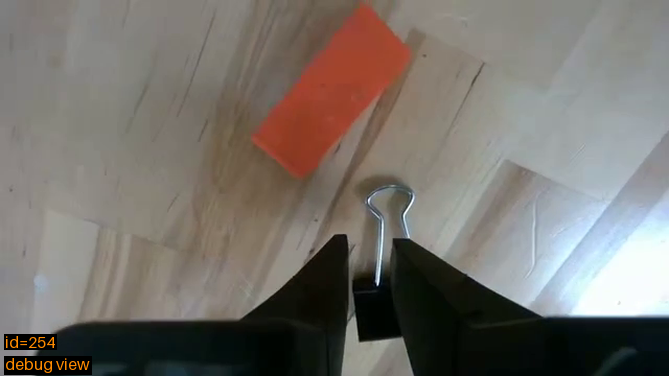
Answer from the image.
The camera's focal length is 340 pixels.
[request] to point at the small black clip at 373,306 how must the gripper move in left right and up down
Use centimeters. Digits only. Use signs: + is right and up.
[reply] (0.1, -2.3)
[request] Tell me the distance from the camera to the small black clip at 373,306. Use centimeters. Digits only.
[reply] 11.7
